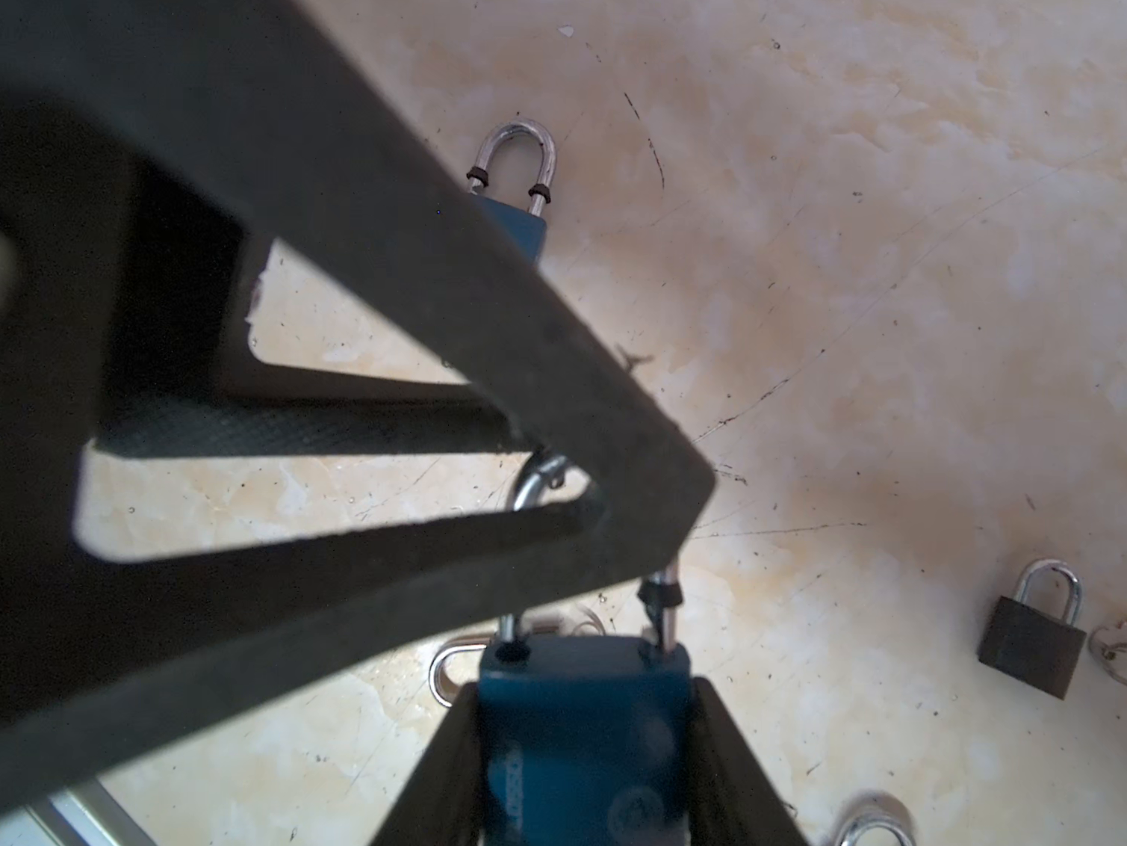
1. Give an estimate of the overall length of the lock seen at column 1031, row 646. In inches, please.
2.0
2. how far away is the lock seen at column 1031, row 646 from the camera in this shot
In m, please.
0.205
